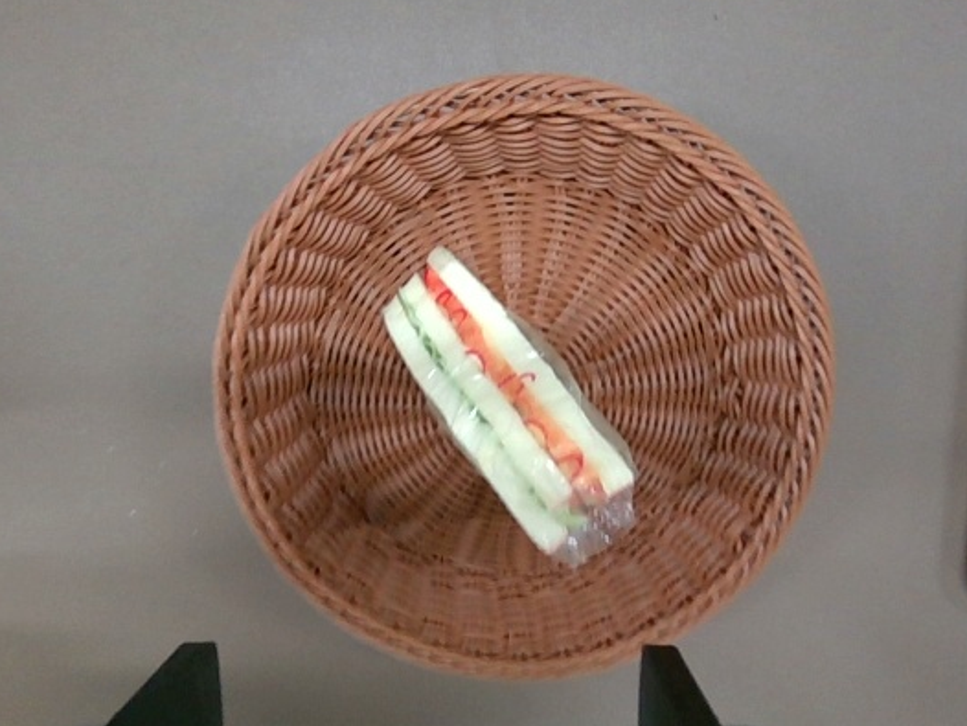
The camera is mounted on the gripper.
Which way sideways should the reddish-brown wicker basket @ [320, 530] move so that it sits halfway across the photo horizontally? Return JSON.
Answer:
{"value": "right"}
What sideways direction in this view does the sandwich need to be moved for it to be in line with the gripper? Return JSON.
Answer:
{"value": "left"}
